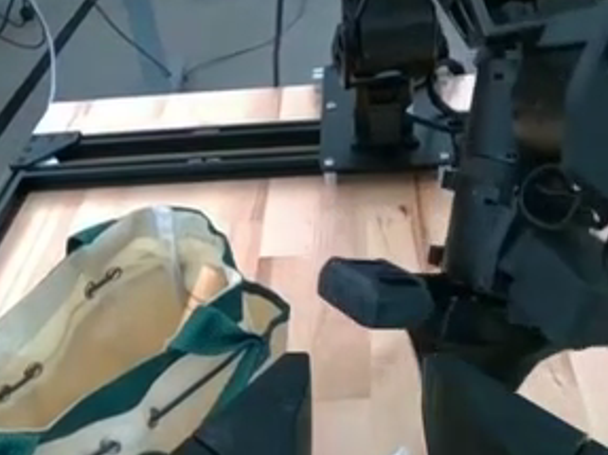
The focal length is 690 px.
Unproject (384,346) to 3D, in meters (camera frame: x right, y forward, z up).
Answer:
(0.059, 0.497, -0.087)

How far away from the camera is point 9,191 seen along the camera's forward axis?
0.678 metres

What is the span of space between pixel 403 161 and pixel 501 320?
0.347 m

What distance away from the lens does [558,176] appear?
0.907 ft

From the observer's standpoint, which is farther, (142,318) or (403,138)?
(403,138)

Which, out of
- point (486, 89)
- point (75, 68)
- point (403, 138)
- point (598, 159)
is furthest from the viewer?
point (75, 68)

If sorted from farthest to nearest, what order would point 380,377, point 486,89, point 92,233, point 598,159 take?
point 380,377, point 92,233, point 486,89, point 598,159

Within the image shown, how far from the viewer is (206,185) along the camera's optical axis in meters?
0.679

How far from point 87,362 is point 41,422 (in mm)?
45

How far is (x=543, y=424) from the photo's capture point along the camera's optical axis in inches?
3.02

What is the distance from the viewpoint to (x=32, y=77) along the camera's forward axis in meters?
2.871

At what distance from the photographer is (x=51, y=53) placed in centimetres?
286.5

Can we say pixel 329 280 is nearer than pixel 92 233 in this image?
Yes

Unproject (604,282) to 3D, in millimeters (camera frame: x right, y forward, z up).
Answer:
(122, 277, -23)

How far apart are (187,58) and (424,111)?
2.296 metres

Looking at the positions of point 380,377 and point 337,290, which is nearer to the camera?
point 337,290

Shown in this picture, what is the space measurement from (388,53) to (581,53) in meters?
0.349

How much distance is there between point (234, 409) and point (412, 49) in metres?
0.539

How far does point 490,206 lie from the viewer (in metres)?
0.309

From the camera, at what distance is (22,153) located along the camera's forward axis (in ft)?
2.373

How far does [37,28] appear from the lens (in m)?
3.246

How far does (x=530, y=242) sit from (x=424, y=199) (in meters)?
0.339

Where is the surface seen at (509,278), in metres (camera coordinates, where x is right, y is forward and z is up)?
(0.092, 0.305, -0.023)
